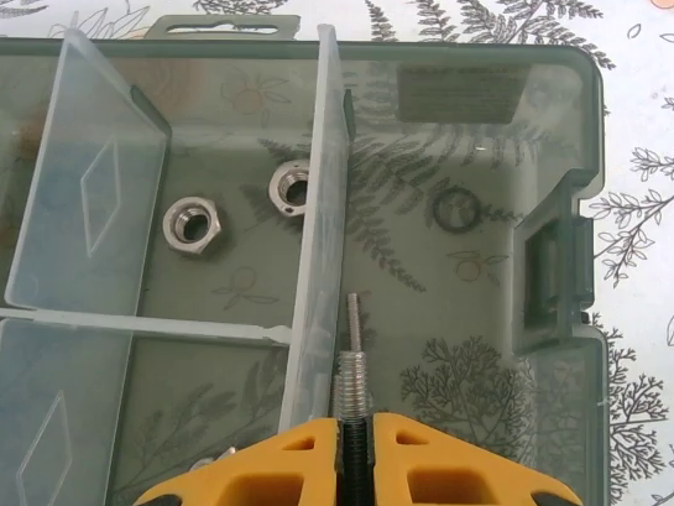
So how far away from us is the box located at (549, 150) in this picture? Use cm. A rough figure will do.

approximately 14 centimetres

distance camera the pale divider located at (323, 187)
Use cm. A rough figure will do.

approximately 11 centimetres

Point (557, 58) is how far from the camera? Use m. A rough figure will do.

approximately 0.12 metres

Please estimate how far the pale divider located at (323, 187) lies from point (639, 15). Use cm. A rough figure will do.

approximately 14 centimetres

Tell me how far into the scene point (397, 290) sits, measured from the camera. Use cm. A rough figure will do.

approximately 16 centimetres

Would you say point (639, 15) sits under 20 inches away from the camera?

yes

